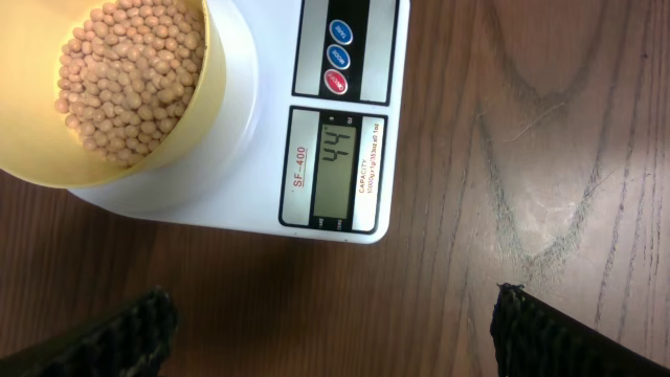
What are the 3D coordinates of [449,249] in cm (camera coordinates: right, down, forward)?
(6.7, 3.6, 20.2)

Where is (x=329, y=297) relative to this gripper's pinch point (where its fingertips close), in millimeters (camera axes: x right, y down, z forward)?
(-4, 32, 112)

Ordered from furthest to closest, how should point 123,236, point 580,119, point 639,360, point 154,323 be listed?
1. point 123,236
2. point 580,119
3. point 154,323
4. point 639,360

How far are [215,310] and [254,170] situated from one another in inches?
3.73

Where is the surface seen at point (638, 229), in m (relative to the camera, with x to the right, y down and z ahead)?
(0.172, 0.023, 0.192)

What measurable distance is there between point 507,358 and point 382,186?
114 millimetres

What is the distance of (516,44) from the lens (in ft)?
0.67

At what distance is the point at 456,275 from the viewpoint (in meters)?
0.20

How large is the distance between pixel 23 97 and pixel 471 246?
24.9cm

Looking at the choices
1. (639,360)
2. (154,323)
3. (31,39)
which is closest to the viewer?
(639,360)

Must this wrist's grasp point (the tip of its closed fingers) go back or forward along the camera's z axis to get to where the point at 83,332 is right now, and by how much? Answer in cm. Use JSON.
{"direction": "back", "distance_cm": 2.9}

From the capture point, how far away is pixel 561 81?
0.20 meters

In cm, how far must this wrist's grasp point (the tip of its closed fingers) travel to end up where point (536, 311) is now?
5.1

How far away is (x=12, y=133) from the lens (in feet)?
0.51

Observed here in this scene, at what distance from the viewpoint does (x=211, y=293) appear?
21.5cm

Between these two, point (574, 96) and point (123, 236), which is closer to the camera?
point (574, 96)

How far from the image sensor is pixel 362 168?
196 mm

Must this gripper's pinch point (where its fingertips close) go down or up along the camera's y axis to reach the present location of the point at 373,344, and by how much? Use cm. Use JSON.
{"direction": "down", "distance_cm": 5.9}

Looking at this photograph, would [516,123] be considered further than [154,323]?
Yes

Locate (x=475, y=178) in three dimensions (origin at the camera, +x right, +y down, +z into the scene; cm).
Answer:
(8.3, -0.6, 20.3)

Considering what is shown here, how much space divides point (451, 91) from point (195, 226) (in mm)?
181

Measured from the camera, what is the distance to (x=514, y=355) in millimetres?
90

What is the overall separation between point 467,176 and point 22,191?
30.0 cm

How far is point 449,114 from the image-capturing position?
0.21m

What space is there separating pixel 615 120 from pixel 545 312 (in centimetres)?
17.8

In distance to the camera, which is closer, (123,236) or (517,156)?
(517,156)

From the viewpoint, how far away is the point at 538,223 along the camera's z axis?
198mm
